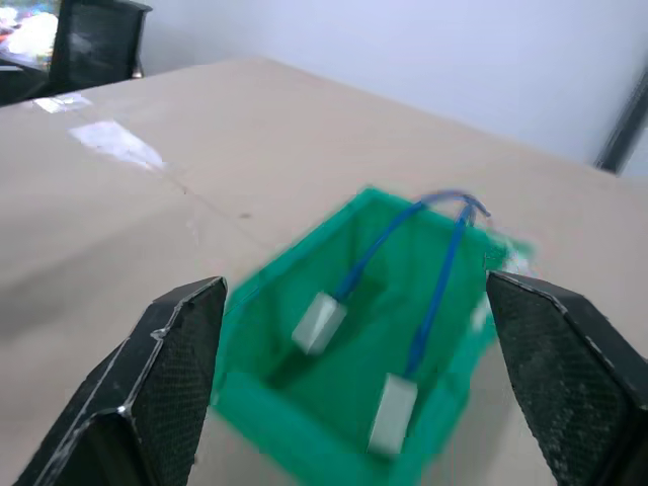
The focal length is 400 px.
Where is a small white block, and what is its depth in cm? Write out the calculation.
Location: (325, 314)
Opposite edges: (303, 350), (334, 299)
Apparent size = √((334 - 303)² + (350 - 299)²) = 60 px
Physical size ≈ 3.4 cm
Distance from the camera = focal length · physical size / apparent size = 400 · 3.4 / 60 = 22.7 cm
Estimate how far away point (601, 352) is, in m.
0.062
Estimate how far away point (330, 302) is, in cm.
23.1
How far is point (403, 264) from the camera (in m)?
0.276
